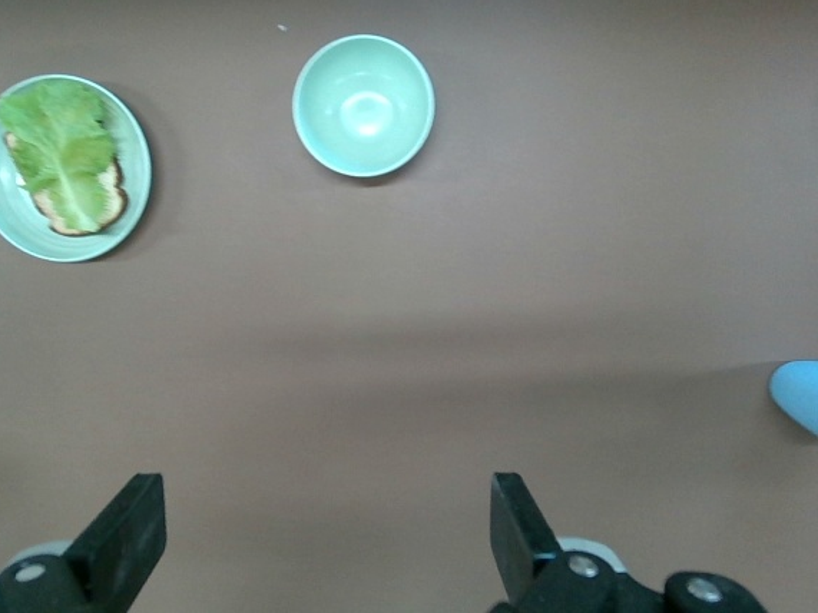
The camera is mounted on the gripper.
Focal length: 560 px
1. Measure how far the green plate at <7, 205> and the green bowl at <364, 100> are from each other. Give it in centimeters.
That's roughly 41.1 centimeters.
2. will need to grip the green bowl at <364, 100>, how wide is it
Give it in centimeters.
13.4 centimeters, roughly.
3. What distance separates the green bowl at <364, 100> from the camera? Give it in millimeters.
Estimated at 570 millimeters.
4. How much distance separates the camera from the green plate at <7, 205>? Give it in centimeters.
The camera is 61.2 centimeters from the green plate at <7, 205>.
